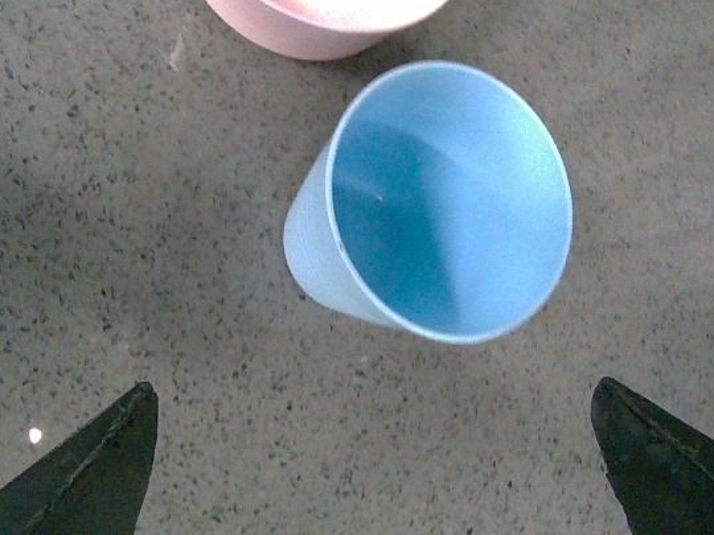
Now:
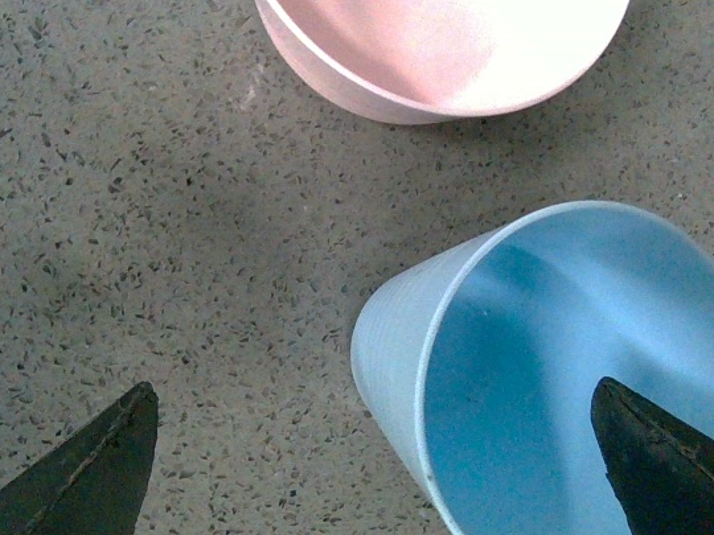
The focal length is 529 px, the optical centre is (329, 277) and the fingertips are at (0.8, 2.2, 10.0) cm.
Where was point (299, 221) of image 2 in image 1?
[233, 140]
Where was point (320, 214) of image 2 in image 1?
[250, 134]
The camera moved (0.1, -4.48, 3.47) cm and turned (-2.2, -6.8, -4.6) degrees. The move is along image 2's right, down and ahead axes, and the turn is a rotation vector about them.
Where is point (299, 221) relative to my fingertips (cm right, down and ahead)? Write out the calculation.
Same point in image 1: (233, 140)
Lens distortion: small
Corrected for the turn = (233, 140) rotated by (2.2, 6.8, 4.6) degrees = (308, 115)
Disparity in y = 115 - 221 = -106 px
Pixels from centre = 115 - 277 = -162 px
Depth = (focal length · move down - pixels from centre · move ahead) / disparity = (529 · (-4.48) - (-162) · 3.47) / (-106) = (-2369.92 - (-562.14)) / (-106) = -1807.78 / (-106) = 17.1 cm
Right of the camera = (x - centre x) · depth / focal length = (299 - 329) · 17.1 / 529 = -1.0 cm
Down from the camera = (y - centre y) · depth / focal length = (221 - 277) · 17.1 / 529 = -1.8 cm
Offset = (right, down, depth) - fingertips = (-1.0, -1.8, 17.1) - (0.8, 2.2, 10.0) = (-1.8, -4.0, 7.1) cm
Would closing now pinch that exact spot? no
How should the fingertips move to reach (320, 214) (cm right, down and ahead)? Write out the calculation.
Same point in image 1: (250, 134)
Lens distortion: small
Corrected for the turn = (250, 134) rotated by (2.2, 6.8, 4.6) degrees = (325, 110)
Disparity in y = 110 - 214 = -104 px
Pixels from centre = 110 - 277 = -167 px
Depth = (focal length · move down - pixels from centre · move ahead) / disparity = (529 · (-4.48) - (-167) · 3.47) / (-104) = (-2369.92 - (-579.49)) / (-104) = -1790.43 / (-104) = 17.2 cm
Right of the camera = (x - centre x) · depth / focal length = (320 - 329) · 17.2 / 529 = -0.3 cm
Down from the camera = (y - centre y) · depth / focal length = (214 - 277) · 17.2 / 529 = -2.0 cm
Offset = (right, down, depth) - fingertips = (-0.3, -2.0, 17.2) - (0.8, 2.2, 10.0) = (-1.1, -4.2, 7.2) cm
Would closing now pinch that exact spot? no
